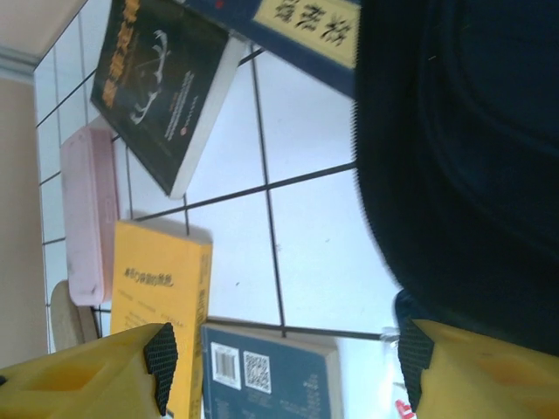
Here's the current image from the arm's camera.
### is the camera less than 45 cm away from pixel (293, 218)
yes

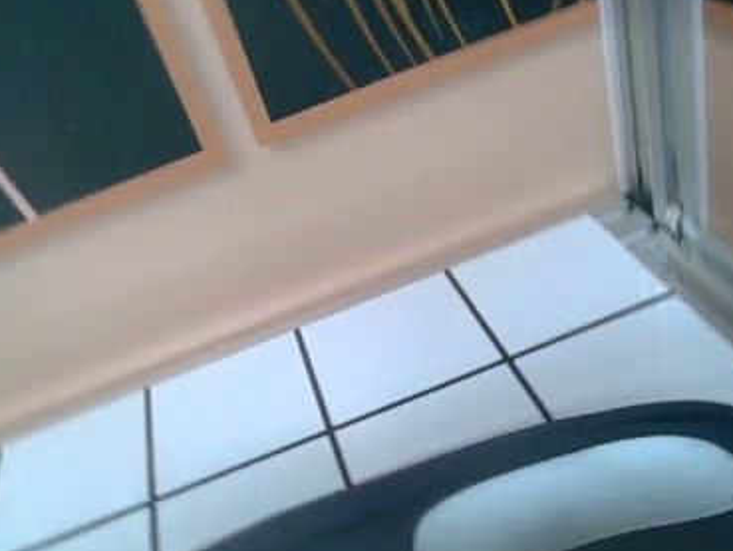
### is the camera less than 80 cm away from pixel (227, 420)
yes

